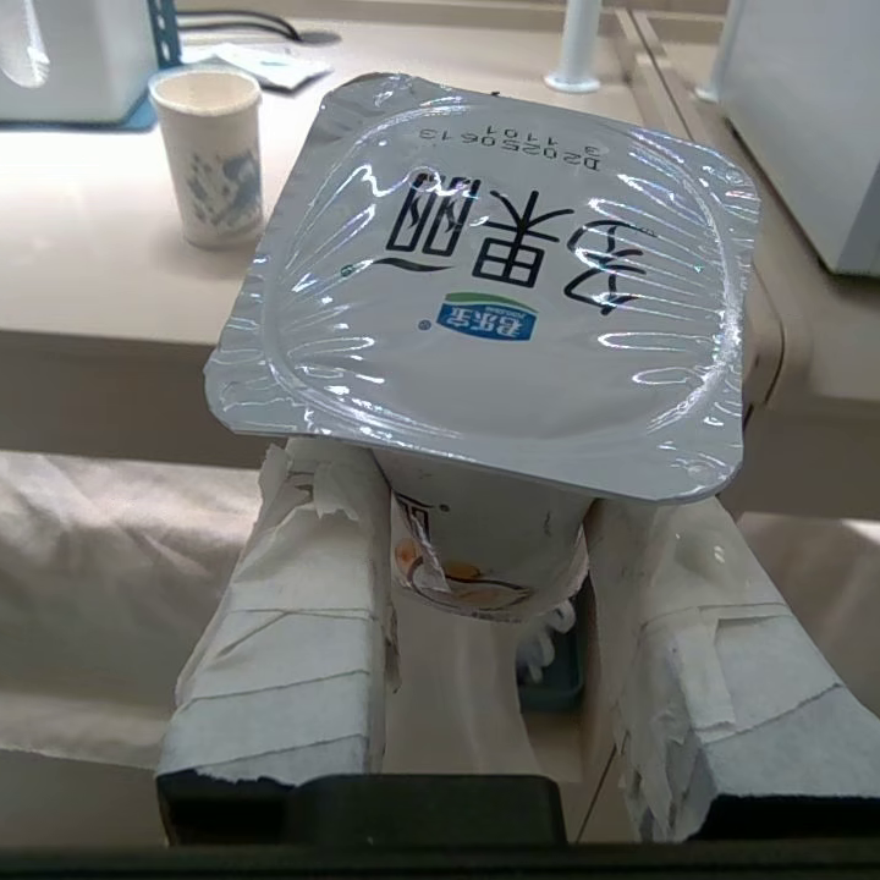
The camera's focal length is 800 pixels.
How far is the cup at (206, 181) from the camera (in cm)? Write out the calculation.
True span ≈ 11.2 cm
Endpoints: (204, 68), (208, 247)
Apparent span = √((208 − 204)² + (247 − 68)²) = 179 px
Depth = focal length × true span ÷ apparent span = 800 × 11.2 ÷ 179 = 50.1 cm
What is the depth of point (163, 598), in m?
0.771
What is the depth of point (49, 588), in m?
0.786
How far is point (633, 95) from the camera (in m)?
0.767
